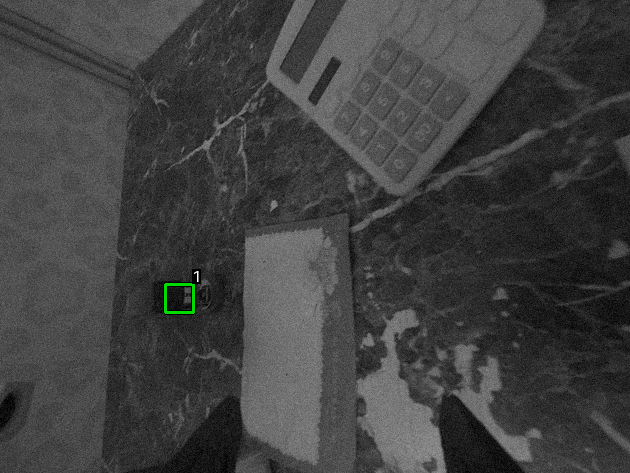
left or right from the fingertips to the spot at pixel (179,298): Left.
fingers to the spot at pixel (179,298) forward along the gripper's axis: 14.7 centimeters.
